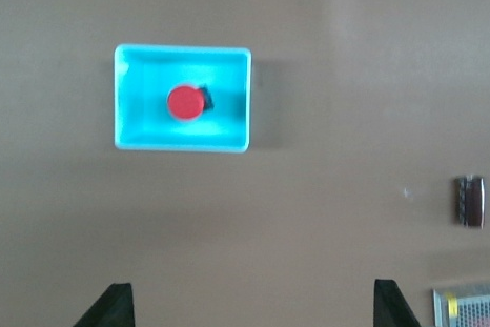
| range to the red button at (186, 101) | 17 in |
